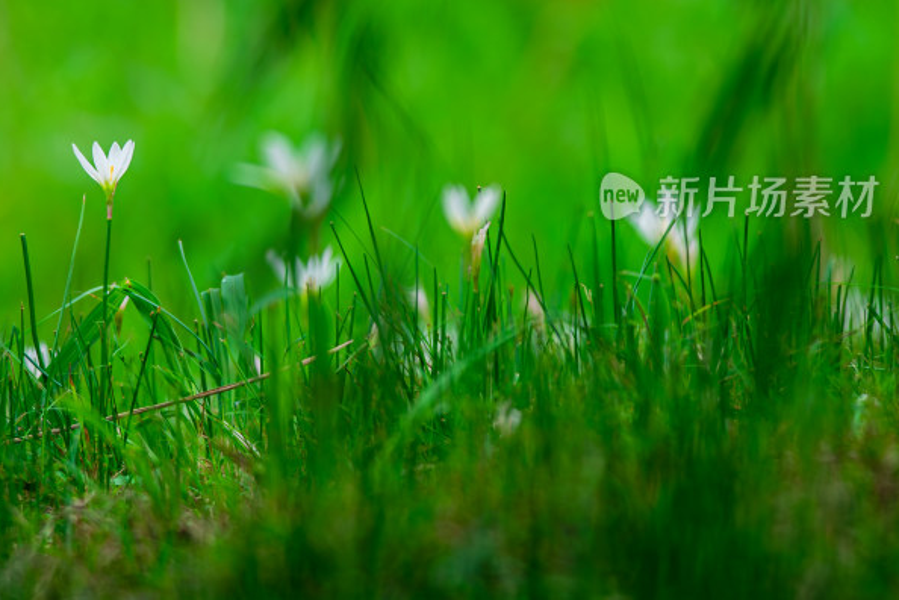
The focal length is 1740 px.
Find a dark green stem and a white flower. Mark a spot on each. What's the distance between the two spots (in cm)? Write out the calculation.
Dark green stem: at (105, 315), depth ≈ 105.8 cm
White flower: at (295, 171), depth ≈ 122.4 cm
Gap in the image plane ≈ 14.4 cm
Depth gap = 122.4 − 105.8 = 16.6 cm
Straight-line distance = √(gap in the image plane² + depth gap²) = √(14.4² + 16.6²) = 22.0 cm
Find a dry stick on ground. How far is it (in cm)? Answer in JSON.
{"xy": [118, 417], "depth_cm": 104.3}
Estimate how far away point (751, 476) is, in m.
0.891
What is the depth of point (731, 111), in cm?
86.6
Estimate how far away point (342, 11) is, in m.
0.874
